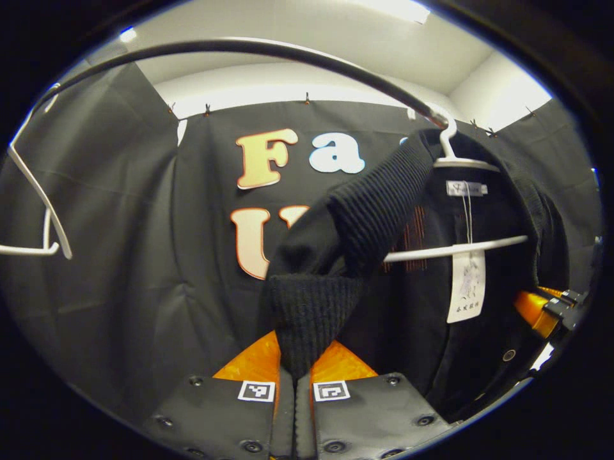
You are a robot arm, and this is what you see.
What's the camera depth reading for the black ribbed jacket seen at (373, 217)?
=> I'd say 11.4 cm.
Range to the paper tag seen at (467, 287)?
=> Estimated at 15.4 cm.
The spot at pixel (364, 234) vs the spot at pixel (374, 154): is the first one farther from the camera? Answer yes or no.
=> no
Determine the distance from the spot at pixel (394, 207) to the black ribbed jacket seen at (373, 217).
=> Around 1.9 cm.
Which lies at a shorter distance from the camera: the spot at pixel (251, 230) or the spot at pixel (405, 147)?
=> The spot at pixel (405, 147), it seems.
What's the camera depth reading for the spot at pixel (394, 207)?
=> Around 11.8 cm.
